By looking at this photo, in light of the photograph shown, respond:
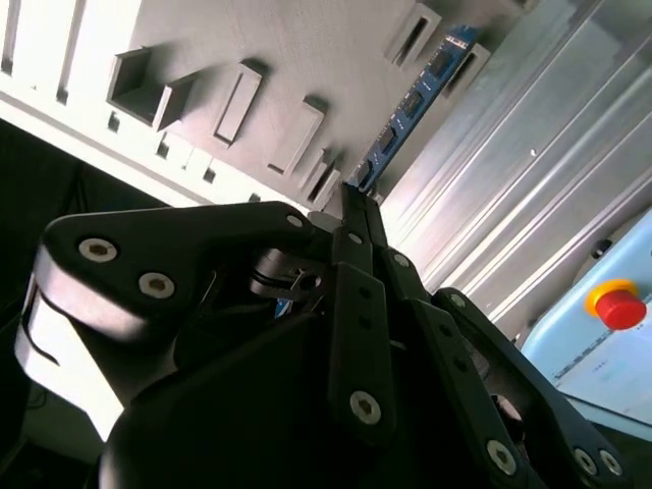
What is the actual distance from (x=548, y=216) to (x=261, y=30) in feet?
0.825

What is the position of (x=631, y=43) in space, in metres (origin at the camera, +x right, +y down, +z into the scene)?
(0.192, -0.124, 0.250)

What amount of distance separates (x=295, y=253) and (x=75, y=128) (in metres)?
0.284

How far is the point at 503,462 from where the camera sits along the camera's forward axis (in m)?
0.068

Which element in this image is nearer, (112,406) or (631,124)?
(112,406)

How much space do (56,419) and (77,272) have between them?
7.167 ft

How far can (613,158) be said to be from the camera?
11.32 inches

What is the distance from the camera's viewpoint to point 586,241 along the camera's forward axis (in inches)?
12.68

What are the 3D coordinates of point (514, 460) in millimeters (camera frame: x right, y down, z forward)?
(33, 38, 69)

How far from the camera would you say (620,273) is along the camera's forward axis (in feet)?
0.937

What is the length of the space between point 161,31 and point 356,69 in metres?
0.129

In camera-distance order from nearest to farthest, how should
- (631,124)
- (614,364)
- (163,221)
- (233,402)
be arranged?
(233,402) → (163,221) → (631,124) → (614,364)

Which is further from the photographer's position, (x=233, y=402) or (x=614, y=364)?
(x=614, y=364)

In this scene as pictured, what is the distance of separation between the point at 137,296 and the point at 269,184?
0.813 feet

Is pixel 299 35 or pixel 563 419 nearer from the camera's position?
pixel 563 419

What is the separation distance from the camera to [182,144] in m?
0.307

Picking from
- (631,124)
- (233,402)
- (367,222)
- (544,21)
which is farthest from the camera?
(631,124)

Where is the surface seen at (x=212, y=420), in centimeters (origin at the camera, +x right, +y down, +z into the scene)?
(-1.7, 2.7, 6.0)

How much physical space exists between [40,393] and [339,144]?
6.477ft

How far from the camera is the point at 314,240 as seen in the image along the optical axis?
4.78 inches

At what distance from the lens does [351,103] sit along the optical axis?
276mm

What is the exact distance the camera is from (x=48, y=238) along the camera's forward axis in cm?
7.1

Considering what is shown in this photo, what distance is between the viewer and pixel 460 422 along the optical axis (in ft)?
0.238
